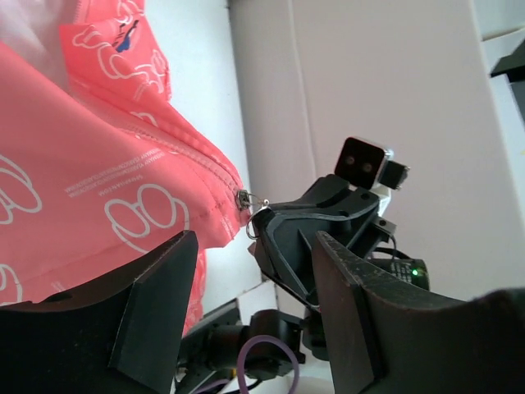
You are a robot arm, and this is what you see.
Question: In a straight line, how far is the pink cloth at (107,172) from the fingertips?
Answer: The gap is 78mm.

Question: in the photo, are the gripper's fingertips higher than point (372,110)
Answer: No.

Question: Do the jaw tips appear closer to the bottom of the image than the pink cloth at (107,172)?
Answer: Yes.

